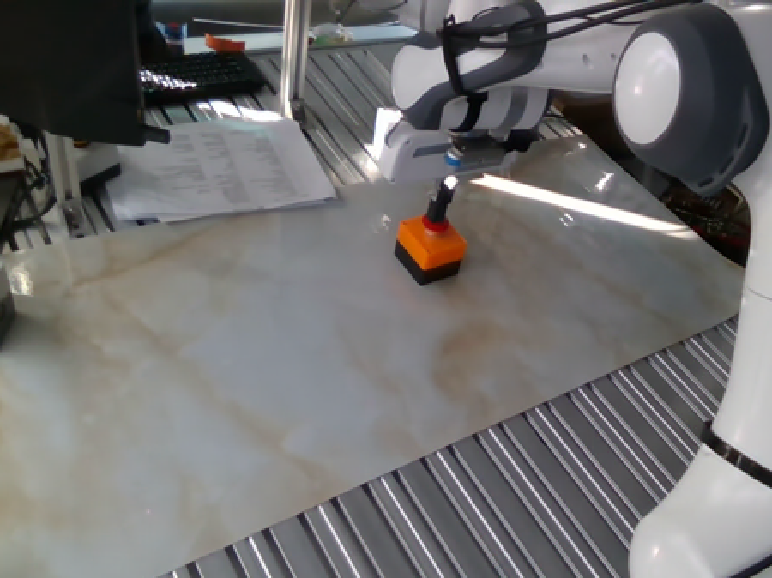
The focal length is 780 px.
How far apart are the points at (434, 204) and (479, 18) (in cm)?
29.0
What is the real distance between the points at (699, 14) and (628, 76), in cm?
5.5
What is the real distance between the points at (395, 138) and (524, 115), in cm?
18.4
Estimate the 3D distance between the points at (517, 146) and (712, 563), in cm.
69.8
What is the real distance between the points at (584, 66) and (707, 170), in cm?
20.4
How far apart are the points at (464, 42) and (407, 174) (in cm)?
29.0
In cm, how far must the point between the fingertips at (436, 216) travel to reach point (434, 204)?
2.9
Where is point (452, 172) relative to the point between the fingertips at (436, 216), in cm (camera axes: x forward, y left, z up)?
-7.5, -2.6, 5.0
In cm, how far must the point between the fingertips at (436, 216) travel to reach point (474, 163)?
10.6
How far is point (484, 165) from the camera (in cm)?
106.0
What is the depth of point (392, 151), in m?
0.966
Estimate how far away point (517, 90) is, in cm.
83.3
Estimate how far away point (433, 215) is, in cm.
109.5
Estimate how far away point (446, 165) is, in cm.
102.0
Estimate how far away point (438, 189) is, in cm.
105.8
